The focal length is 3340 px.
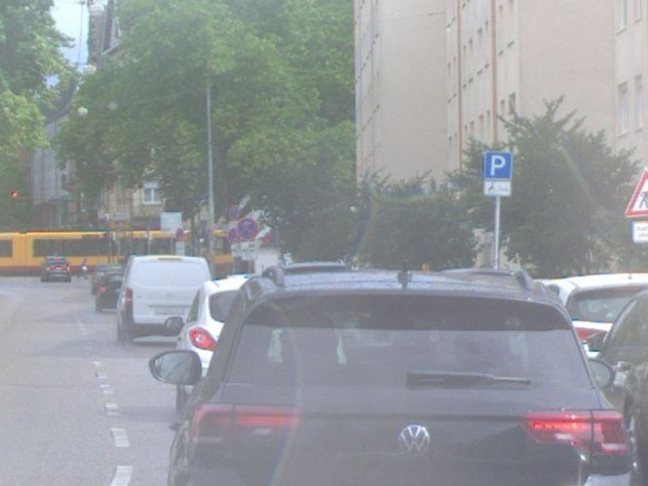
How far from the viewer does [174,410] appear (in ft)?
37.7

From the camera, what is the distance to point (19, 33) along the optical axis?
6084cm

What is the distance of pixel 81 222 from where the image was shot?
38.2 ft

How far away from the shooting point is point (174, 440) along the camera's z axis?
37.7ft

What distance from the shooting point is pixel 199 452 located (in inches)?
456

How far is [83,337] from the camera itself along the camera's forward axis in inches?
454
